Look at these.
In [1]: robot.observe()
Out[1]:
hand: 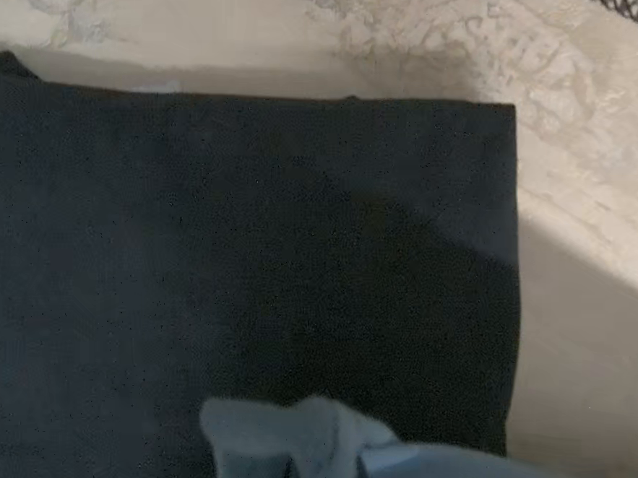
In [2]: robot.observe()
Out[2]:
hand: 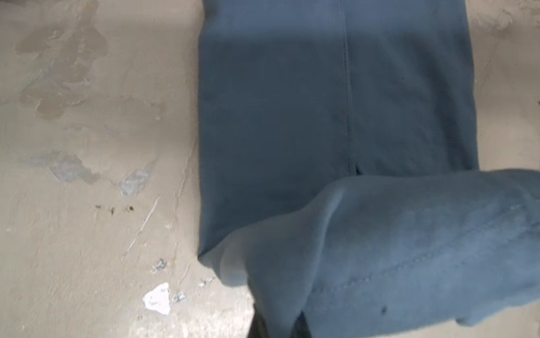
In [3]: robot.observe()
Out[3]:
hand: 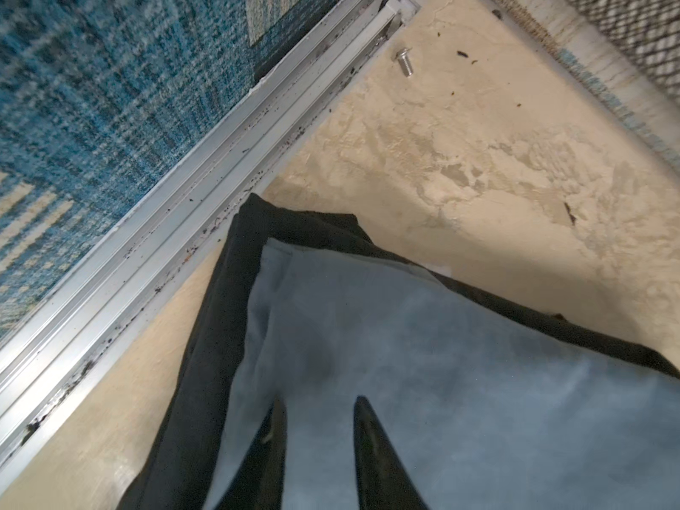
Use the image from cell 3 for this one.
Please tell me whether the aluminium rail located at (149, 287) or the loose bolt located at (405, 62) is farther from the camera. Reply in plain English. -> Looks like the loose bolt.
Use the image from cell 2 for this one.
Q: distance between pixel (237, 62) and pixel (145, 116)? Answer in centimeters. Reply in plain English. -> 6.8 cm
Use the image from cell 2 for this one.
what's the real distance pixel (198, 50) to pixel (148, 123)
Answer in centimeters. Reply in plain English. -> About 5.6 cm.
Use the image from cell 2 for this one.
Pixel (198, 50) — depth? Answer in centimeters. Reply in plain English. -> Roughly 22.1 cm.
